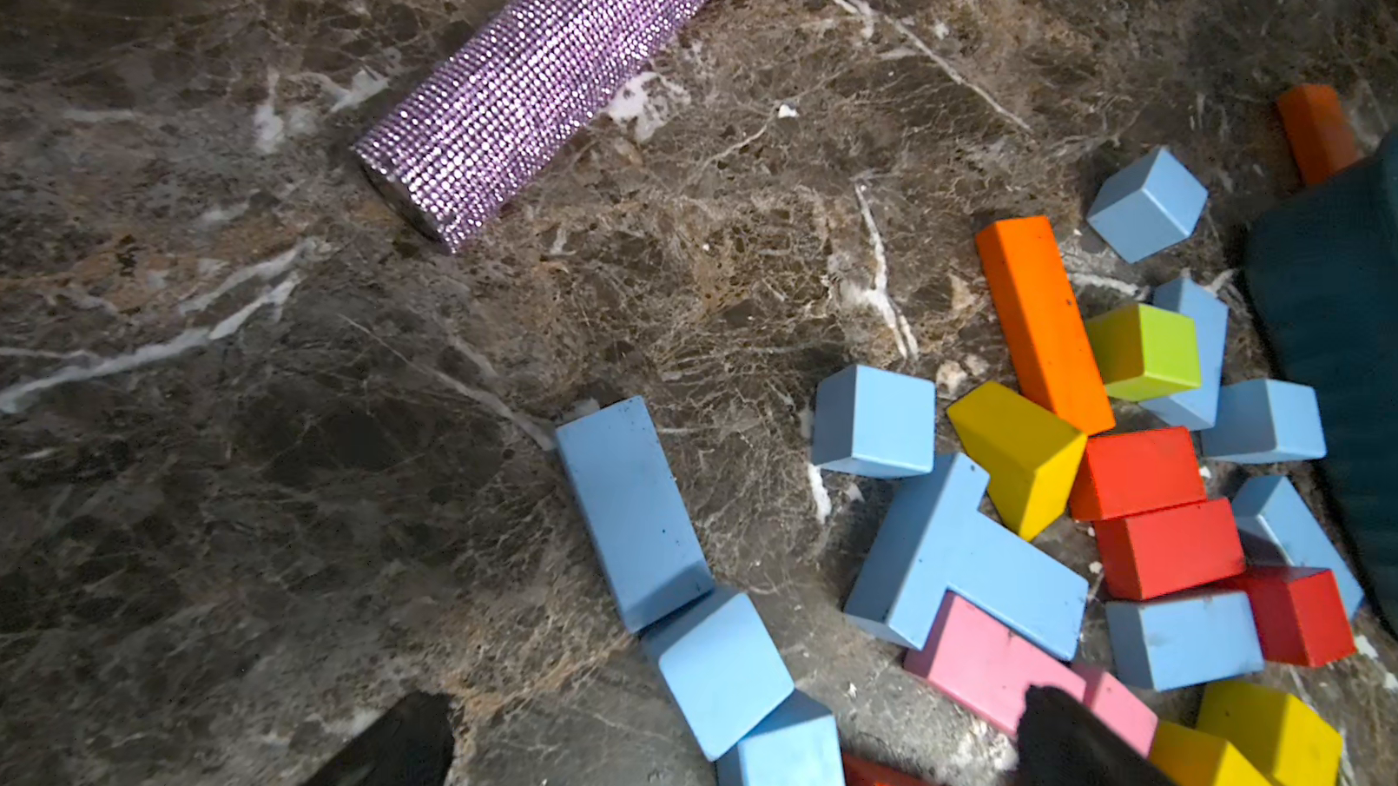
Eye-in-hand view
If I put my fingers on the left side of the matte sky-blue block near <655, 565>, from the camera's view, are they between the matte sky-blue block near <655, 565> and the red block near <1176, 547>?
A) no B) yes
A
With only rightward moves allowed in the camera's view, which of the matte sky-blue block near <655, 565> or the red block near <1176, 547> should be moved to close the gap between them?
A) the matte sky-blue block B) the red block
A
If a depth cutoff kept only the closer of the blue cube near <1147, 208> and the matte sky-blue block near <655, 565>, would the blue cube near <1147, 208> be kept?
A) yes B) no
B
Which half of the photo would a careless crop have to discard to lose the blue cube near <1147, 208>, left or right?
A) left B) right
B
